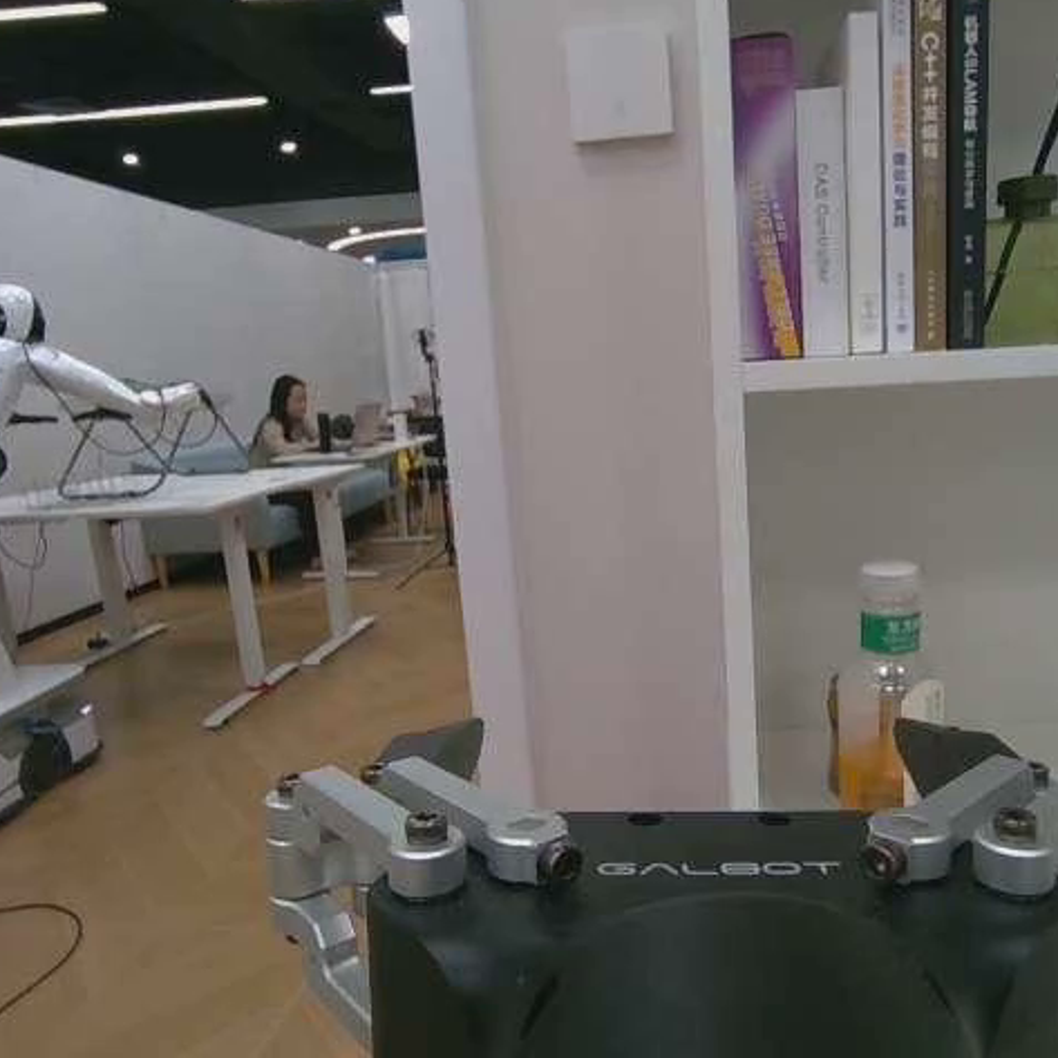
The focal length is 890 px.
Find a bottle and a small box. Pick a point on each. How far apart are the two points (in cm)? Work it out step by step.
Bottle: at (882, 676), depth ≈ 59.5 cm
Small box: at (620, 72), depth ≈ 73.2 cm
Difference in the image plane ≈ 51.4 cm
Depth difference = 73.2 - 59.5 = 13.7 cm
Total distance = √(difference in the image plane² + depth difference²) = √(51.4² + 13.7²) = 53.2 cm
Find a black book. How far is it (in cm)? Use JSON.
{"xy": [967, 95], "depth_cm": 54.6}
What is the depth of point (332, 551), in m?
3.801
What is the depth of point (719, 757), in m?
0.855
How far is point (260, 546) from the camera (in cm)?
474.8
